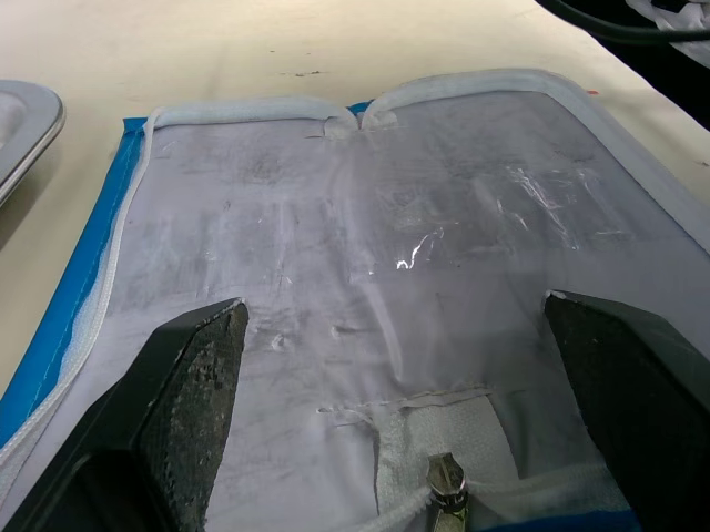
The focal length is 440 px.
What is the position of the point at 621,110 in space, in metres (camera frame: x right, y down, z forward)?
(0.106, -0.061, 0.172)

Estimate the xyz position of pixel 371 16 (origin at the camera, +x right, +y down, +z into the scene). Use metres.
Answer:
(0.009, -0.155, 0.271)

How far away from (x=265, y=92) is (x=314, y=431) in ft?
0.520

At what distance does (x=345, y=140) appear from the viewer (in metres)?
0.158

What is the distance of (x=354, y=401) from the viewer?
92 millimetres

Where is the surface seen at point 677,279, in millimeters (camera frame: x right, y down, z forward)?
(79, 4, 106)

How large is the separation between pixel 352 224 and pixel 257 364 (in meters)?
0.048

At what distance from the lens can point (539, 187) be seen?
0.133 meters

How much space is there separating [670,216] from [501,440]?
0.275ft

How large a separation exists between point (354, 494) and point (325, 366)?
0.090 feet

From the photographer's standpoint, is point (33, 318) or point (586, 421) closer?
point (586, 421)

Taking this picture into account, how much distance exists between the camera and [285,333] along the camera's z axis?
0.342 ft

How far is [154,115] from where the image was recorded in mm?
174

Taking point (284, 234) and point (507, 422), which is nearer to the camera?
point (507, 422)

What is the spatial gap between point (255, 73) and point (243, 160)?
0.265 feet

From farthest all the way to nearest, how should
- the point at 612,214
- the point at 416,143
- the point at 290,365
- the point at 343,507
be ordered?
the point at 416,143 > the point at 612,214 > the point at 290,365 > the point at 343,507

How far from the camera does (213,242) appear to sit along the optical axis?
126 millimetres

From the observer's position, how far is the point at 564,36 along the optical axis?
0.234m

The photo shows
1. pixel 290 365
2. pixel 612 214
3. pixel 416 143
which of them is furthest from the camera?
pixel 416 143

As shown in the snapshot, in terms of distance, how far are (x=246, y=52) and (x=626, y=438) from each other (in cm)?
24.0

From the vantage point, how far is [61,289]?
117mm

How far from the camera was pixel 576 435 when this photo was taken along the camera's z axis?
8.5 cm
